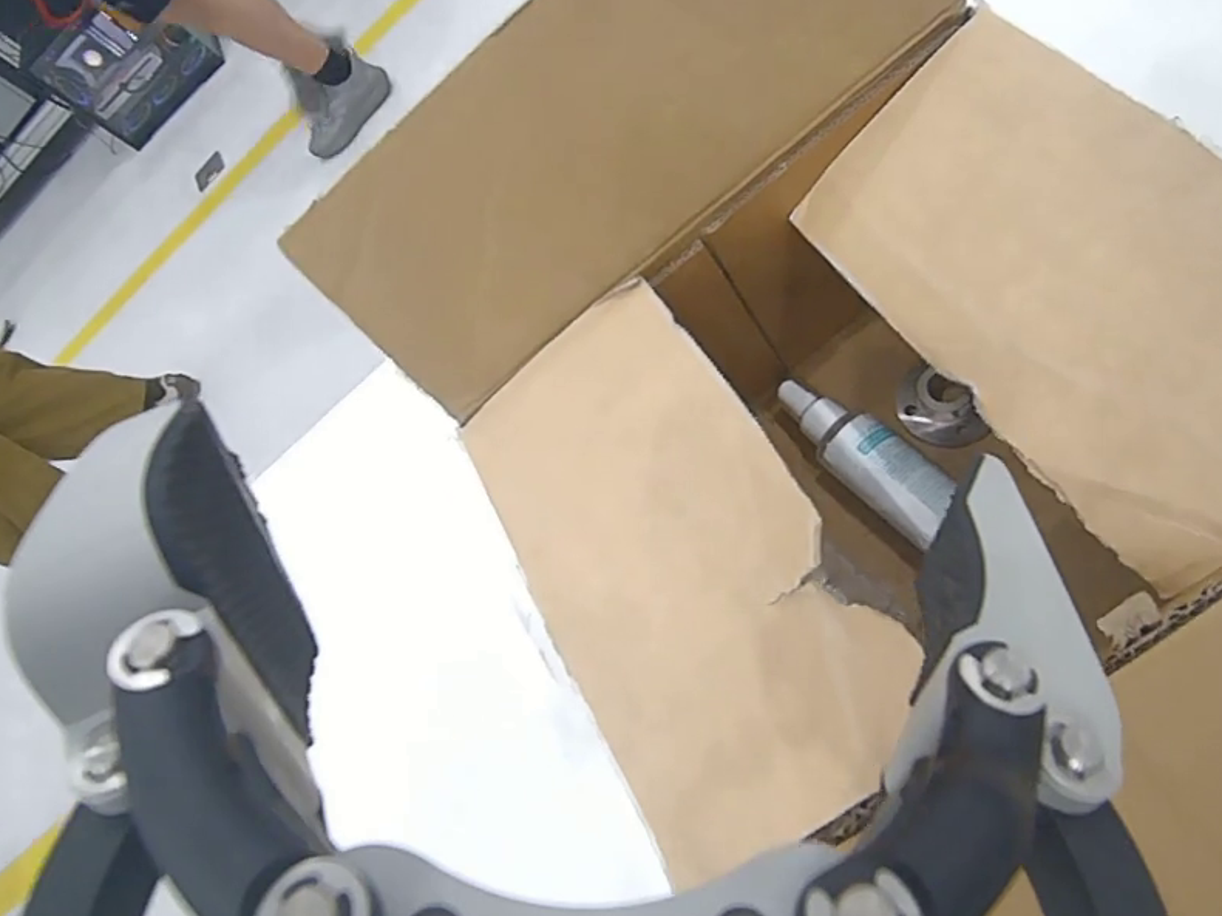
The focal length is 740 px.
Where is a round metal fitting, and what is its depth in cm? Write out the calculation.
Pixel: (936, 400)
Edge pixels: (900, 389), (983, 436)
Span in pixels = sqrt((983 - 900)^2 + (436 - 389)^2) = 95 px
Actual span: about 5.1 cm
Depth = focal length * actual span / span in pixels = 740 * 5.1 / 95 = 39.7 cm
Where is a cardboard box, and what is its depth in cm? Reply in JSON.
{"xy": [643, 51], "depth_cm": 31.4}
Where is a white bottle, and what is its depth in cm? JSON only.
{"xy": [873, 461], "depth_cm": 39.1}
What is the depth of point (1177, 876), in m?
0.191
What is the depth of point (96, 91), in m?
2.420
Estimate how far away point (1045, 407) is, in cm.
27.1
